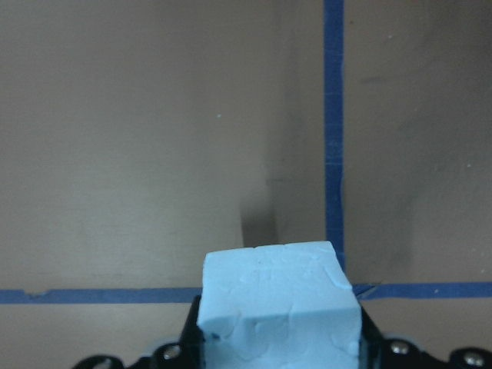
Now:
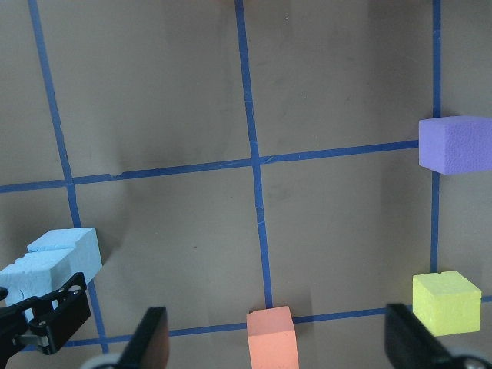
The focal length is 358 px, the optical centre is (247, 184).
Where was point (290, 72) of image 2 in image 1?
[442, 104]
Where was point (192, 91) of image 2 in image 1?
[205, 132]
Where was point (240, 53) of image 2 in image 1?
[326, 50]
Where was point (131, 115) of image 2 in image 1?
[65, 174]
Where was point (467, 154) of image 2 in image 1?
out of view
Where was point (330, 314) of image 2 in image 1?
out of view
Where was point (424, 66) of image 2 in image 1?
out of view
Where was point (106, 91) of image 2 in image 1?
[14, 118]
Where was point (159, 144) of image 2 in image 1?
[124, 241]
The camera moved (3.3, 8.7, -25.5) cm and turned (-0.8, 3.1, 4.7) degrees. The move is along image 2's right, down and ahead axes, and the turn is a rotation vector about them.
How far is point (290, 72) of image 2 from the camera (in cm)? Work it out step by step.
In image 1: (442, 104)
Lens distortion: small
Corrected for the turn = (442, 104) rotated by (0.8, -3.1, -4.7) degrees = (411, 86)
Disparity in x = 411 - 290 = 121 px
Pixels from centre = 411 - 247 = 164 px
Depth = (focal length * move right - pixels from centre * move ahead) / disparity = (358 * 3.3 - 164 * (-25.5)) / 121 = (1181.4 - (-4182)) / 121 = 5363.4 / 121 = 44.3 cm
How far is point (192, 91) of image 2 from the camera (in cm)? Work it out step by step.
In image 1: (205, 132)
Lens distortion: small
Corrected for the turn = (205, 132) rotated by (0.8, -3.1, -4.7) degrees = (181, 131)
Disparity in y = 131 - 91 = 40 px
Pixels from centre = 131 - 184 = -53 px
Depth = (focal length * move down - pixels from centre * move ahead) / disparity = (358 * 8.7 - (-53) * (-25.5)) / 40 = (3114.6 - 1351.5) / 40 = 1763.1 / 40 = 44.1 cm
